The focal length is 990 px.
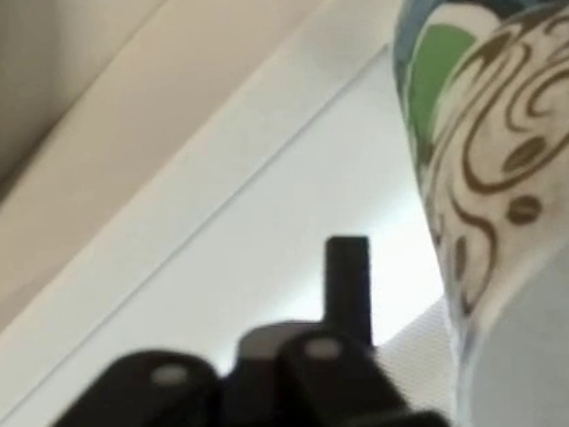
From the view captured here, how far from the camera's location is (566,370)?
0.529 ft

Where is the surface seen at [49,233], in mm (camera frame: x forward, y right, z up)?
(310, -72, -6)

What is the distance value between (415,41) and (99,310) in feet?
0.42

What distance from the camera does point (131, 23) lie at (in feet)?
1.13

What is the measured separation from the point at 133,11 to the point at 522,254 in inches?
8.96

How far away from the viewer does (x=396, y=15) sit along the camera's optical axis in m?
0.24

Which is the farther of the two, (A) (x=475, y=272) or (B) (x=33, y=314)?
(B) (x=33, y=314)

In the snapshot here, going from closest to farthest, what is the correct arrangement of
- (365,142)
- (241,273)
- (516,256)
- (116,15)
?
1. (516,256)
2. (365,142)
3. (241,273)
4. (116,15)

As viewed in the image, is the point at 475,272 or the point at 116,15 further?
the point at 116,15

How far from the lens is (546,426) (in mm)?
167

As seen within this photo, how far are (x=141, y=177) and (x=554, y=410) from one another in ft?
0.46

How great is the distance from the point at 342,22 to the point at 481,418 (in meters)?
0.12

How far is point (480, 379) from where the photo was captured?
156 millimetres

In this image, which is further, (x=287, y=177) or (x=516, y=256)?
(x=287, y=177)

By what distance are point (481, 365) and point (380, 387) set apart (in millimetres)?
42

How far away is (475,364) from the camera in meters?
0.15

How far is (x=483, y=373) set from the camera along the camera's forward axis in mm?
156

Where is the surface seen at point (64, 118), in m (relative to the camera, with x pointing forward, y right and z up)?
(0.364, -0.080, 0.035)

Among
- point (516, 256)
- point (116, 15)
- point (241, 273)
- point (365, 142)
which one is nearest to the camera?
point (516, 256)

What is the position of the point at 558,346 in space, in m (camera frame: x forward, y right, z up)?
(0.157, 0.044, -0.021)

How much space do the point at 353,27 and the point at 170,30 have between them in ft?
0.33

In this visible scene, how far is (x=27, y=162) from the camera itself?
36.5 centimetres

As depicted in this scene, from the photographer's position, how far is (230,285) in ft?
0.95
